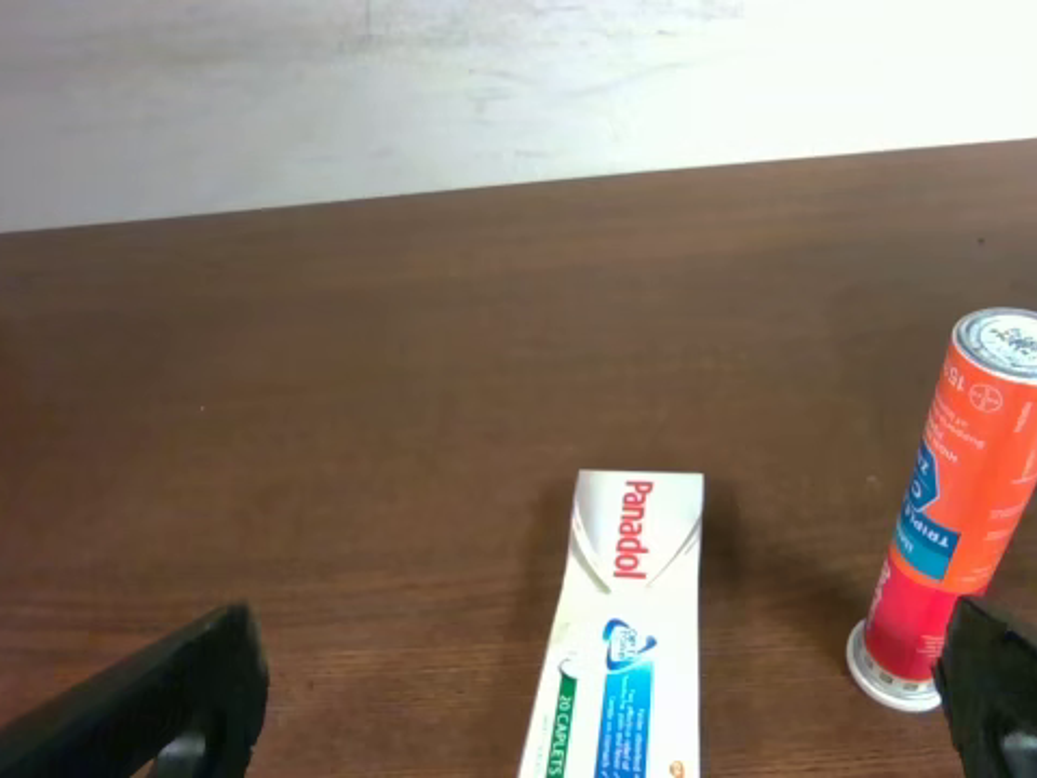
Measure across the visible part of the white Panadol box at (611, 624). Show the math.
True size ≈ 4.6 cm
Endpoints: (553, 624), (695, 625)
Apparent size = √((695 − 553)² + (625 − 624)²) = 142 px
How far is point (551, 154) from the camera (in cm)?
57.7
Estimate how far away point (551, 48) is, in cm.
52.8
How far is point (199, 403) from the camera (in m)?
0.388
